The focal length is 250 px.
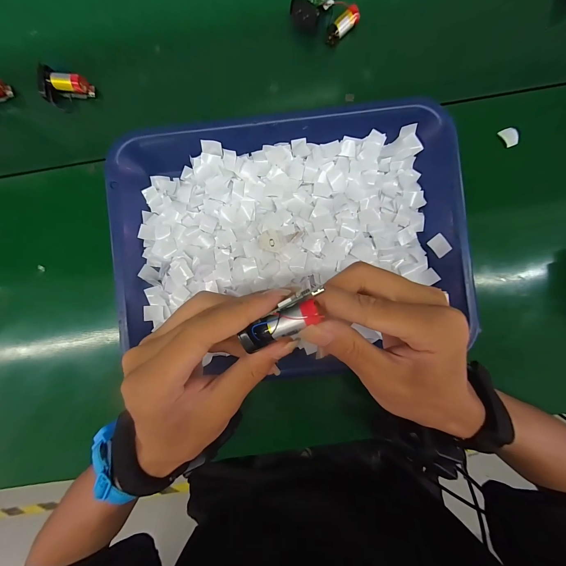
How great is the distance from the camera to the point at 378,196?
259 mm

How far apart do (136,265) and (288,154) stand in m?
0.19

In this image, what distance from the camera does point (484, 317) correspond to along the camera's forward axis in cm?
27.9

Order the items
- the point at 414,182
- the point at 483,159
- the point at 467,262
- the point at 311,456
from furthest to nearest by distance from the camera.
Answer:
the point at 483,159
the point at 311,456
the point at 414,182
the point at 467,262

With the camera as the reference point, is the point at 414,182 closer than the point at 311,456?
Yes

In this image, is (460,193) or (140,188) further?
(140,188)

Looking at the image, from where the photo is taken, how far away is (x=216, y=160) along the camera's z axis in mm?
259

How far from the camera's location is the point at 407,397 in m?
0.14

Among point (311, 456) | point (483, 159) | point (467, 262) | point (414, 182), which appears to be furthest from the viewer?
point (483, 159)

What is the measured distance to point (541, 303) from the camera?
264mm

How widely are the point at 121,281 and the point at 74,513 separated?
8.74 inches

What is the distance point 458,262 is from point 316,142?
0.598ft

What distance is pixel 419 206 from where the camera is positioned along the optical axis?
262mm

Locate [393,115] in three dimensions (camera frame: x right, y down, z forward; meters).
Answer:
(0.106, -0.161, 0.243)

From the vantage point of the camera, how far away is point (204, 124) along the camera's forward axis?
25.2 centimetres

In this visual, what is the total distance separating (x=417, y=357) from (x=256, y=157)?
0.768 feet

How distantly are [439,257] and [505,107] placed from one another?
1.384 feet

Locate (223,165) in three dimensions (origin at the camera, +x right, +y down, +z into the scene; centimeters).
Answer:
(-6.1, -12.1, 26.1)

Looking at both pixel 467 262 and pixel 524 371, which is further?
pixel 524 371

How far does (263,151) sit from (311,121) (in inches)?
2.16

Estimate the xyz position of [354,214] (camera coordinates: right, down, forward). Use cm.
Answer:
(7.4, -7.1, 26.2)

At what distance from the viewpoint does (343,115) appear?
0.24 meters

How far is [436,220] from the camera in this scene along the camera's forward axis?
0.826 feet
